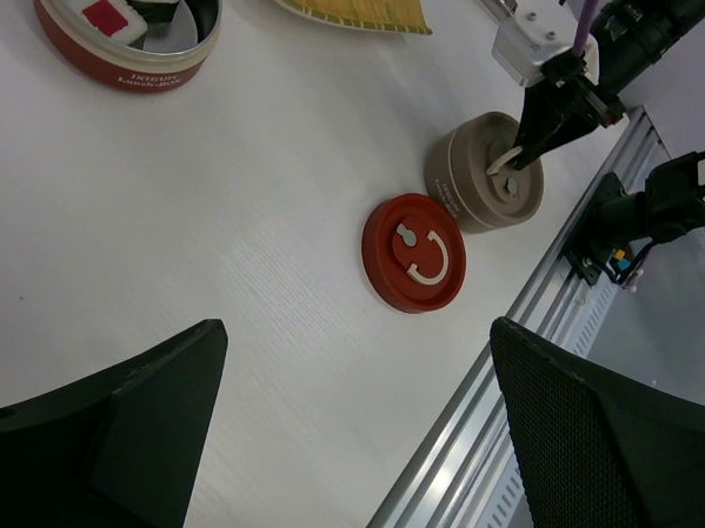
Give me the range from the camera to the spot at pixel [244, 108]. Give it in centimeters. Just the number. 38.1
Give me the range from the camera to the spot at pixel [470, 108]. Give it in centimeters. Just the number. 54.4
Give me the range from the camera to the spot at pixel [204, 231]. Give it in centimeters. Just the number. 34.4
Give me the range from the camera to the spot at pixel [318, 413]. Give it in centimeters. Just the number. 36.8
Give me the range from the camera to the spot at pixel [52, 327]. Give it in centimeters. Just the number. 28.0
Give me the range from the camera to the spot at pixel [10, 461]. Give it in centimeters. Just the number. 5.9
